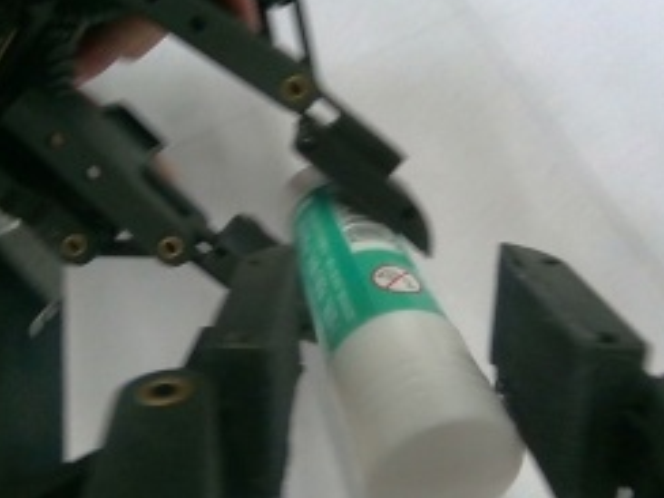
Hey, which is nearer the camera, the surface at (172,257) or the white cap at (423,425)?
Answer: the white cap at (423,425)
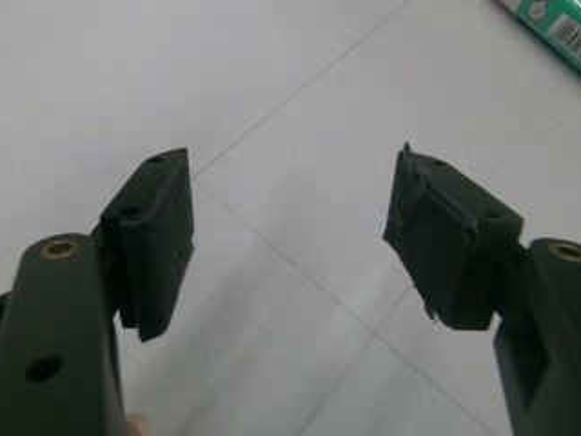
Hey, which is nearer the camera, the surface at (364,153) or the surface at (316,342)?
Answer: the surface at (316,342)
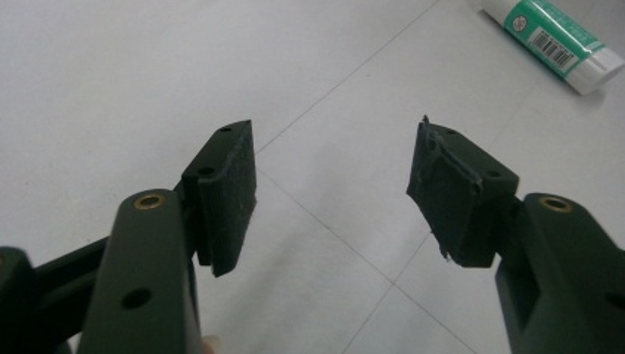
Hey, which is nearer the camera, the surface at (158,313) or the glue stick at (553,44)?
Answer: the surface at (158,313)
